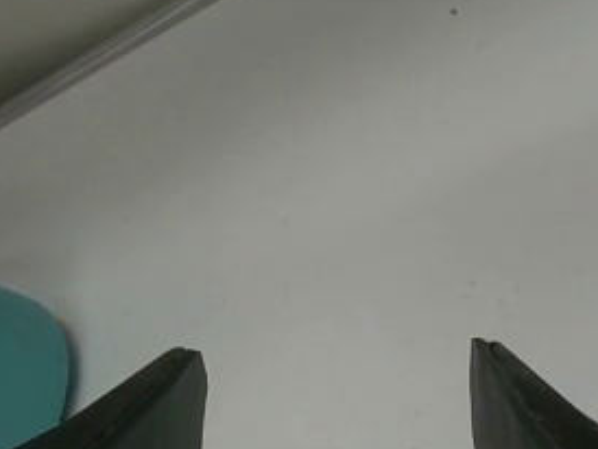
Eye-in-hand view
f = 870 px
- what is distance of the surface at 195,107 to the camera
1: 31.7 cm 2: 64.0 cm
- 2
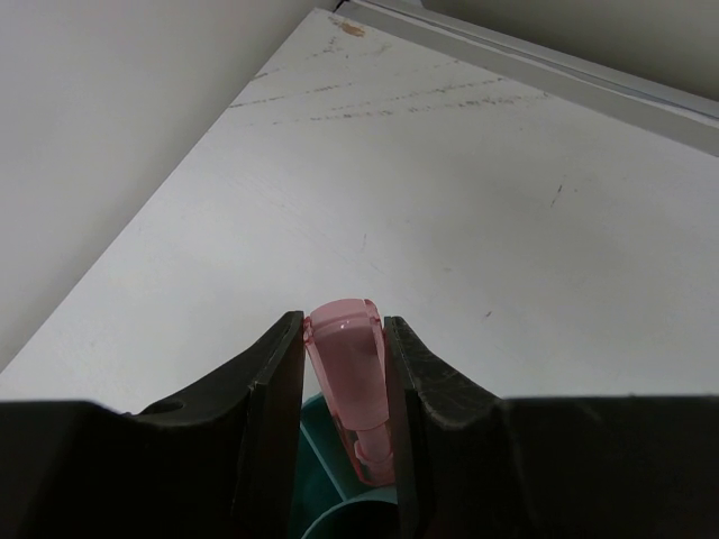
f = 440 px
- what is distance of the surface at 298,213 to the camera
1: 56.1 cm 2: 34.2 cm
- 2
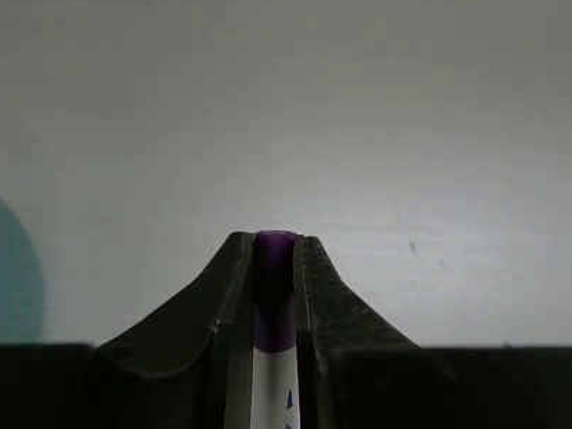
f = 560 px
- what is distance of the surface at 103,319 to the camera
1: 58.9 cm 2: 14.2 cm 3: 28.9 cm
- 3
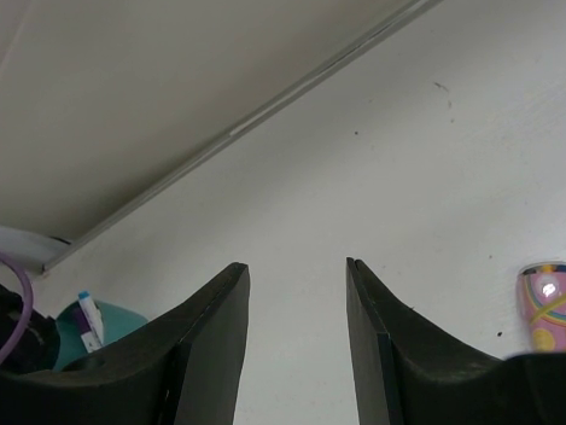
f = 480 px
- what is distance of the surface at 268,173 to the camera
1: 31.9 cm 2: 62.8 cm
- 2
